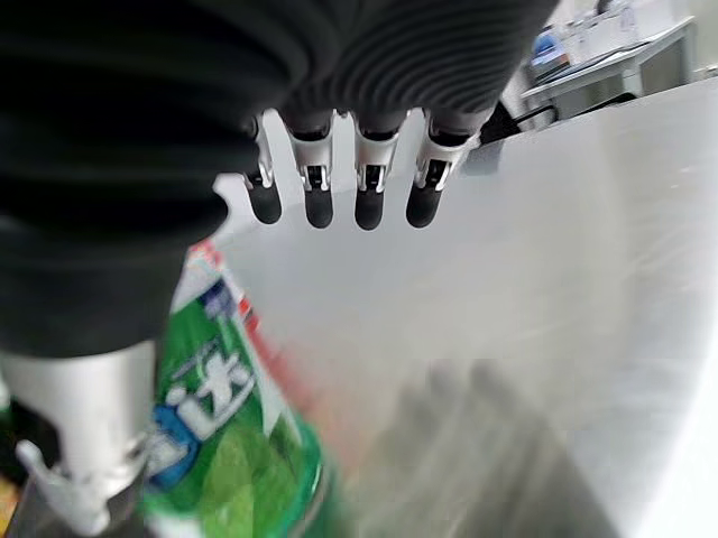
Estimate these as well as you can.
Find the distance between pixel column 691, row 344 and the camera. In inches, please. Answer in a sentence.

Pixel column 691, row 344 appears at a camera distance of 5.6 inches.

Depth-wise, which is further back, pixel column 613, row 407 or pixel column 72, row 441? Answer in a sentence.

Comparing pixel column 72, row 441 and pixel column 613, row 407, the more distant object is pixel column 613, row 407.

What is the depth value of pixel column 396, row 493 (inches)? Answer in a sentence.

The z-distance from the camera to pixel column 396, row 493 is 5.4 inches.

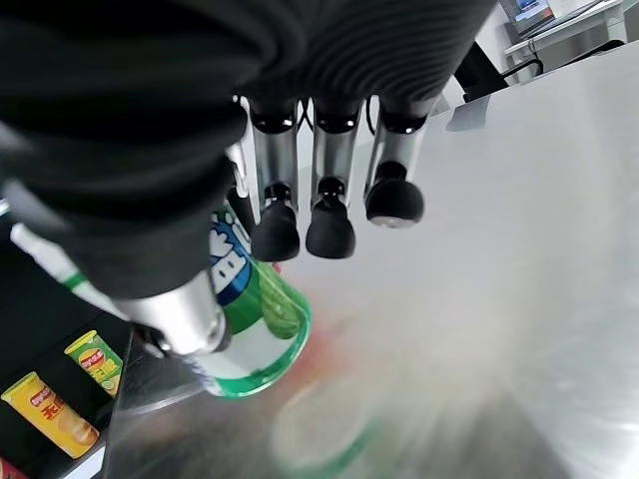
Find the distance between pixel column 560, row 391 and the camera. In inches, please. Answer in a sentence.

Pixel column 560, row 391 appears at a camera distance of 5.0 inches.

Depth-wise, which is further back, pixel column 183, row 228 or pixel column 409, row 171? Answer in a sentence.

Comparing pixel column 409, row 171 and pixel column 183, row 228, the more distant object is pixel column 409, row 171.

What is the depth value of pixel column 418, row 36 (inches)? Answer in a sentence.

The z-distance from the camera to pixel column 418, row 36 is 2.6 inches.

